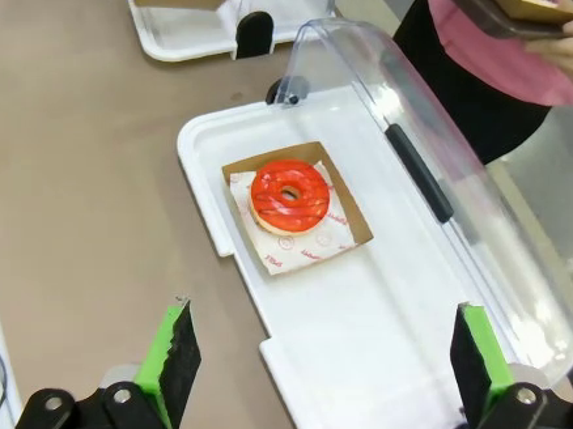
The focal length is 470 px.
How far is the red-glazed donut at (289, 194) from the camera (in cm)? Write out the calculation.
True size ~ 8.8 cm
Edge pixels: (250, 197), (329, 197)
Size in pixels = 329 - 250 = 79 px
Depth = focal length * true size / size in pixels = 470 * 8.8 / 79 = 52.4 cm
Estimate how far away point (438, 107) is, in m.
0.453
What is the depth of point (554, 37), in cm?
44.2
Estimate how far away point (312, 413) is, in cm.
42.2
